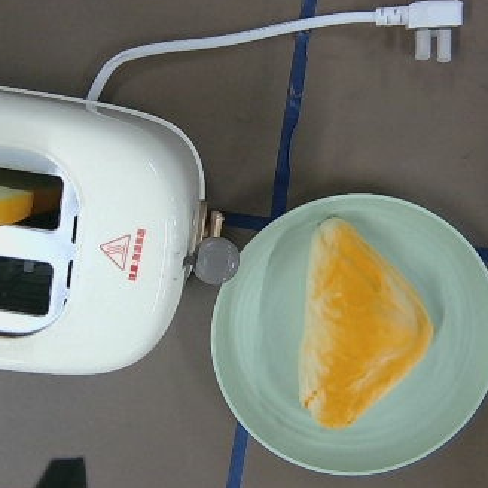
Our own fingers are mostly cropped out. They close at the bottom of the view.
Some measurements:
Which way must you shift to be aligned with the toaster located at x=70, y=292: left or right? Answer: left
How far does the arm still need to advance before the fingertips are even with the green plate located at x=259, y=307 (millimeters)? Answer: 322mm
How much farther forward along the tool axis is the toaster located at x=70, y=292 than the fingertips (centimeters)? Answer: 16.7cm
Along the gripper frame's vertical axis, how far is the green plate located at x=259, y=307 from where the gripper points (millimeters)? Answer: down 40mm
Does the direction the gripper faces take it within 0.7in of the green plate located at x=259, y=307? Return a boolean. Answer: false
